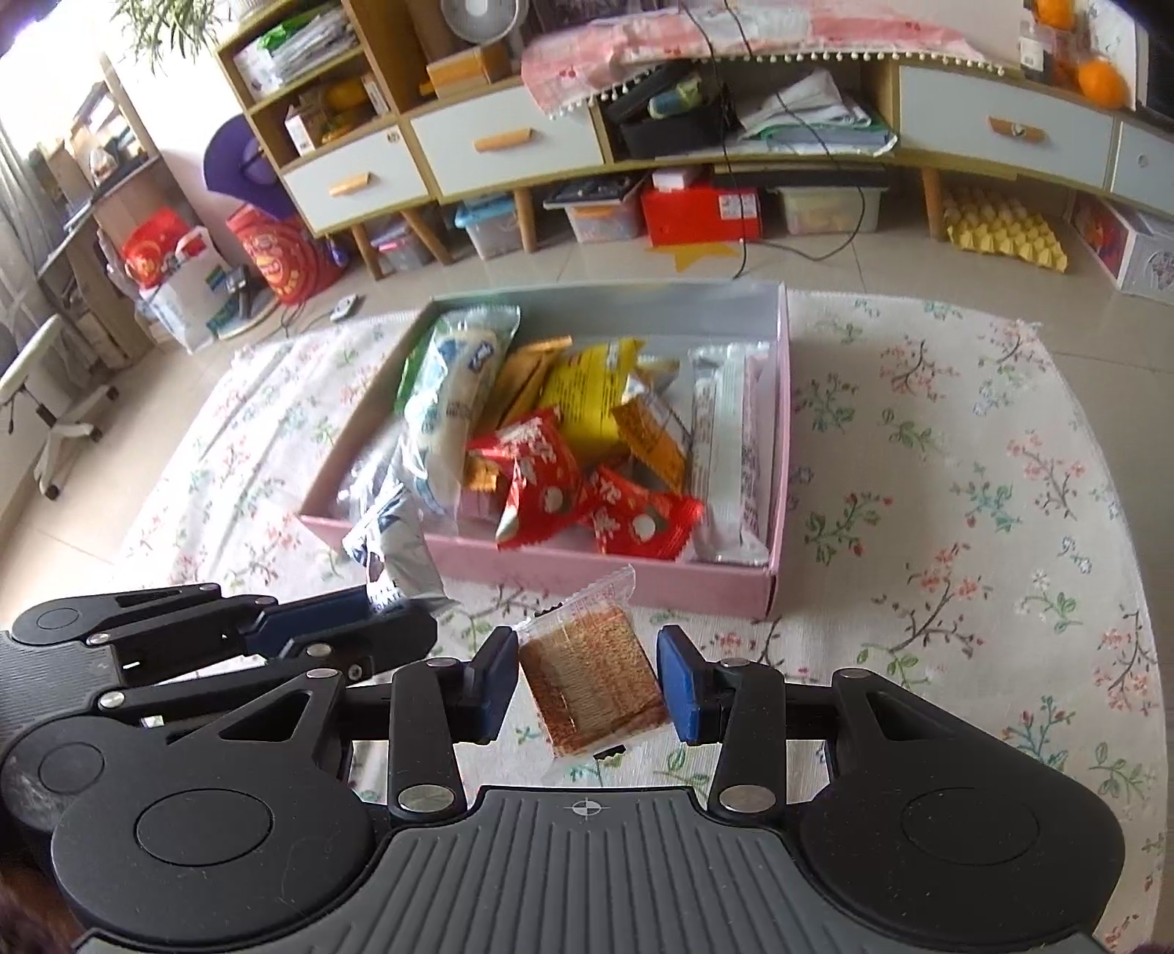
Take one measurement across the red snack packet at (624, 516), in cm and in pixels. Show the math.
Physical span ≈ 4.9 cm
Endpoints: (583, 502), (688, 539)
Span in the image = sqrt((688 - 583)^2 + (539 - 502)^2) = 111 px
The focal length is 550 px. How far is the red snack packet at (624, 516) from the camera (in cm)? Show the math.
Distance from the camera = focal length * physical span / span in the image = 550 * 4.9 / 111 = 24.3 cm
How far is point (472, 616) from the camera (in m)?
0.27
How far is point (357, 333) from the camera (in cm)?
46.1
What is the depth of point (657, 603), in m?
0.24
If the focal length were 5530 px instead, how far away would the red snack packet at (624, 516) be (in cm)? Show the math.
Distance from the camera = focal length * physical span / span in the image = 5530 * 4.9 / 111 = 244.1 cm
